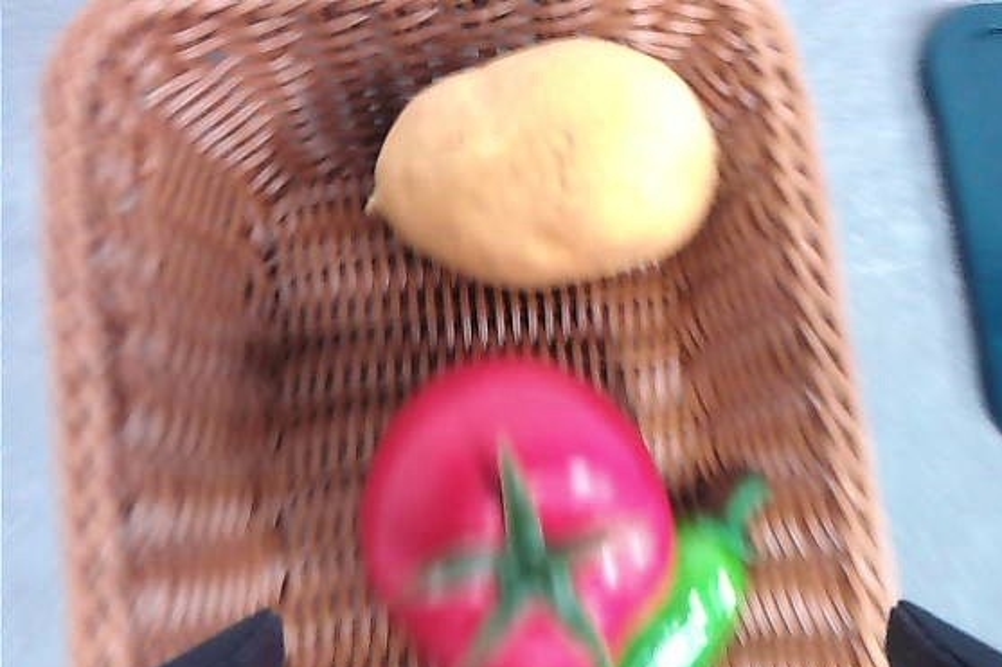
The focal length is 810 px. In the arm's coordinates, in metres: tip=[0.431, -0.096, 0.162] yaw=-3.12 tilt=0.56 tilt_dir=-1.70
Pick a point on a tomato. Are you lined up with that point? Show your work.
Tomato: pixel (517, 529)
Spot straight below the gripper: (570, 618)
Gap right in the image ≈ -0.013 m
Gap up in the image ≈ 0.019 m
Image right, in the arm's axes = (cos(yaw), sin(yaw)) = (cos(-3.12), sin(-3.12)) = (-1.000, -0.022)
Image up, in the arm's axes = (-sin(yaw), cos(yaw)) = (0.022, -1.000)
Move = gap right × image right + gap up × image up = -0.013 × (-1.000, -0.022) + 0.019 × (0.022, -1.000) = (0.013, -0.019) m
Goal = tip + move = (0.431, -0.096) + (0.013, -0.019) = (0.444, -0.115) m
Length of the move = √(0.013² + (-0.019)²) = 0.023 m
Lined up (within 0.02 m)? 0.023 ≥ 0.02, so no
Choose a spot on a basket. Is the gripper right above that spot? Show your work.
Basket: pixel (245, 324)
Spot straight below the gripper: (570, 618)
Gap right in the image ≈ -0.093 m
Gap up in the image ≈ 0.085 m
Image right, in the arm's axes = (cos(yaw), sin(yaw)) = (cos(-3.12), sin(-3.12)) = (-1.000, -0.022)
Image up, in the arm's axes = (-sin(yaw), cos(yaw)) = (0.022, -1.000)
Move = gap right × image right + gap up × image up = -0.093 × (-1.000, -0.022) + 0.085 × (0.022, -1.000) = (0.095, -0.083) m
Goal = tip + move = (0.431, -0.096) + (0.095, -0.083) = (0.526, -0.179) m
Length of the move = √(0.095² + (-0.083)²) = 0.126 m
Lined up (within 0.02 m)? 0.126 ≥ 0.02, so no
